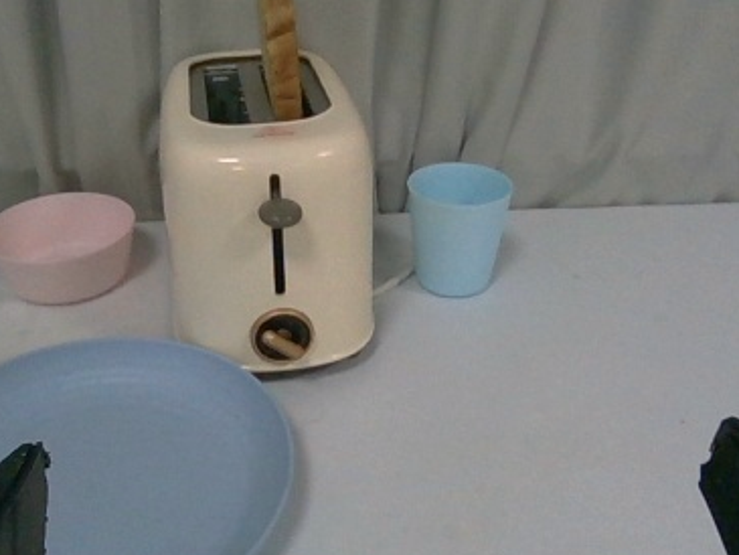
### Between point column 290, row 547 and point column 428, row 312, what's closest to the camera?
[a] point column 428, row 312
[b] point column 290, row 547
[b]

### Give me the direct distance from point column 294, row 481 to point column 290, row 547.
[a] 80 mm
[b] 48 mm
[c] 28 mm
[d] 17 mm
[b]

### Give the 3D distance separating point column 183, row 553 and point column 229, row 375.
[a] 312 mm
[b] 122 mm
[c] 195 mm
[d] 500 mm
[b]

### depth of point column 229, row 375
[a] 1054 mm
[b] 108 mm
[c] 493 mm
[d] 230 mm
[c]

